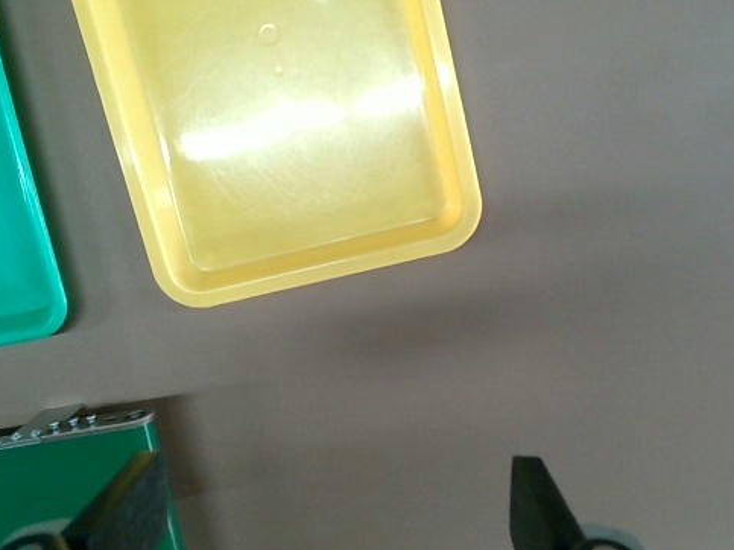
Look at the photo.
**Question:** Gripper needs to go left or right to reach the shallow yellow plastic tray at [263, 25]?
**Answer:** left

**Question:** If the gripper moves 230 mm in the direction it points, is it still short of the shallow yellow plastic tray, or not?
**Answer:** yes

